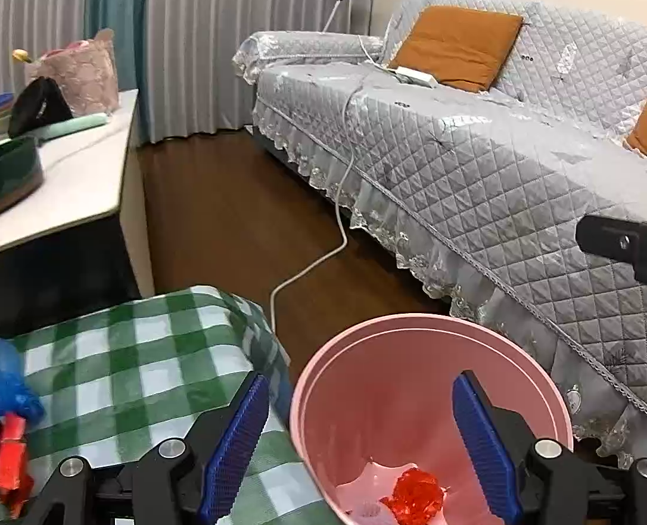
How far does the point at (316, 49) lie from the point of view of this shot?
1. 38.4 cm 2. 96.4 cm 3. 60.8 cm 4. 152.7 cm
4
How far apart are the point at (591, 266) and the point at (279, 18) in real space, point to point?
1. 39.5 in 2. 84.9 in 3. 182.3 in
2
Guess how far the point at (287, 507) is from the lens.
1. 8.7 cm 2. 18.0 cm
2
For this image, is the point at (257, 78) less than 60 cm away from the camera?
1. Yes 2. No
2
